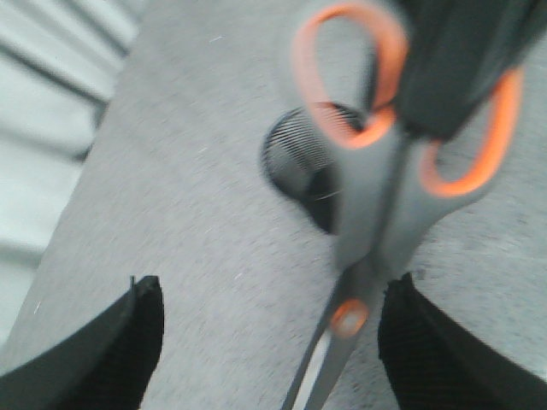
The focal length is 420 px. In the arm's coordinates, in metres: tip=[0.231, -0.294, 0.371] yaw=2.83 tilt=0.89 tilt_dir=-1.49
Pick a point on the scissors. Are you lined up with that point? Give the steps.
Scissors: pixel (376, 214)
Where the gripper would land if lowered straight down: (330, 332)
Offset right in the picture: about 0.026 m
Offset up in the picture: about 0.035 m
Picture right, in the arm's axes = (cos(yaw), sin(yaw)) = (cos(2.83), sin(2.83)) = (-0.952, 0.307)
Picture up, in the arm's axes = (-sin(yaw), cos(yaw)) = (-0.307, -0.952)
Move = offset right * picture right + offset up * picture up = 0.026 * (-0.952, 0.307) + 0.035 * (-0.307, -0.952) = (-0.035, -0.025) m
Goal = tip + move = (0.231, -0.294) + (-0.035, -0.025) = (0.196, -0.319) m
Distance to move = sqrt((-0.035)^2 + (-0.025)^2) = 0.043 m
Lined up (within 0.02 m)? 0.043 >= 0.02, so no
